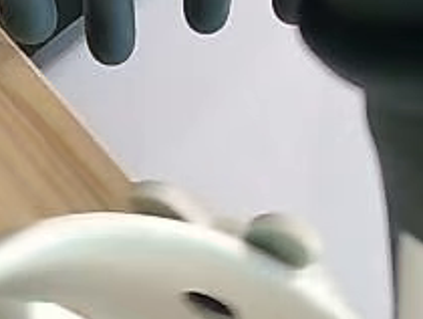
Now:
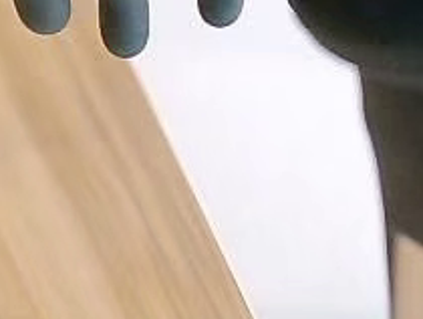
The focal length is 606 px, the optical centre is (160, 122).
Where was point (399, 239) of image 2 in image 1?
on the gripper
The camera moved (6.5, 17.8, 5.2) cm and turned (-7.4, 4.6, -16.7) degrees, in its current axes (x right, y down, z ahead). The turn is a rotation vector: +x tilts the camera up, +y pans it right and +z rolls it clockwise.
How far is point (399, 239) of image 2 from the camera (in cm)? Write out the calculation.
Match in image 1: it moves with the camera, so can't triangulate
Depth ≈ 7.2 cm
